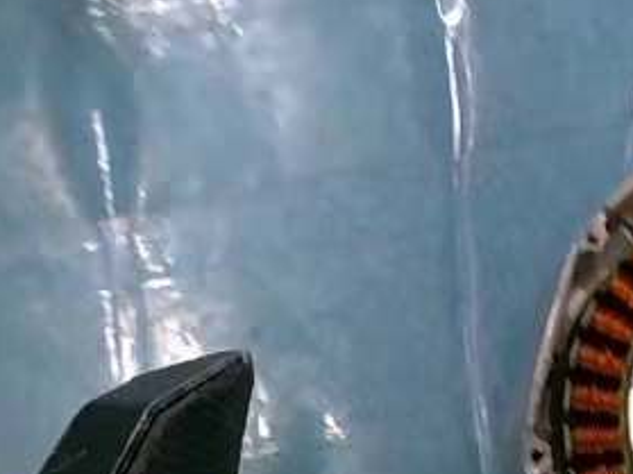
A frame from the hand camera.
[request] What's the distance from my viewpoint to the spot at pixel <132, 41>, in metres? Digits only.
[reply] 0.180
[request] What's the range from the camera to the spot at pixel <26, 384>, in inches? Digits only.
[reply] 6.2
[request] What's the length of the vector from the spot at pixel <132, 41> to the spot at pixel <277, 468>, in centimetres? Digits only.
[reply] 8.5
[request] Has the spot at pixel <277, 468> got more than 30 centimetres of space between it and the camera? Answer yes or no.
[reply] No
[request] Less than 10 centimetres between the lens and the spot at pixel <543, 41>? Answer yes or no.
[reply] No
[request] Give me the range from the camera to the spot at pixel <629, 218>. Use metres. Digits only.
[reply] 0.142
